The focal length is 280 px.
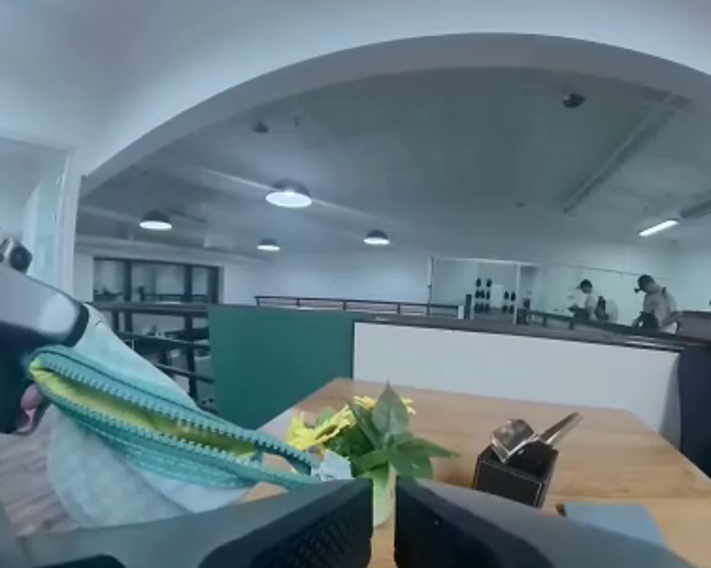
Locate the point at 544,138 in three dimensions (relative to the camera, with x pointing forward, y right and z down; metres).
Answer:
(2.994, 2.244, -1.890)

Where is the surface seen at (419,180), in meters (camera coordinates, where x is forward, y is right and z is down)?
(4.342, 0.964, -1.633)

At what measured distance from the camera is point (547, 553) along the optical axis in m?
0.036

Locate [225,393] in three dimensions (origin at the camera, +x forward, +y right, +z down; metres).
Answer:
(1.201, -0.611, 0.483)

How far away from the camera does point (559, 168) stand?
348.7 centimetres

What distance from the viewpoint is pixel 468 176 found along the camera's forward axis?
13.461 ft

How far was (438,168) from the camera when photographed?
13.162ft

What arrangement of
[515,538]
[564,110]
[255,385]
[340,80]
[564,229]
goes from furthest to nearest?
[564,229] > [564,110] > [340,80] > [255,385] > [515,538]

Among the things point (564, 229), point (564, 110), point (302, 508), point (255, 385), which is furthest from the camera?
point (564, 229)

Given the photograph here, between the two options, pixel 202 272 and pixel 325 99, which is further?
pixel 202 272

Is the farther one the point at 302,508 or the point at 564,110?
the point at 564,110

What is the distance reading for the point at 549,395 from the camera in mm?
714

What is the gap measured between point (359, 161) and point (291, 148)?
92.9 centimetres

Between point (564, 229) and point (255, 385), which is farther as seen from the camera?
point (564, 229)

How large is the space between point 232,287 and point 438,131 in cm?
433.6

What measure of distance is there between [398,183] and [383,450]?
4587 mm

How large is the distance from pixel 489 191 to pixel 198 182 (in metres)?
4.578

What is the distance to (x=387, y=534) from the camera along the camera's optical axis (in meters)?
0.279

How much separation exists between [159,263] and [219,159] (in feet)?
7.199

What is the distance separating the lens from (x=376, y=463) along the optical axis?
0.298 meters

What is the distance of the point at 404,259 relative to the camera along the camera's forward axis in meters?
5.436

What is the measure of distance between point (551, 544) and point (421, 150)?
4129 mm

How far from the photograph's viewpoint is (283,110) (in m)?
2.972
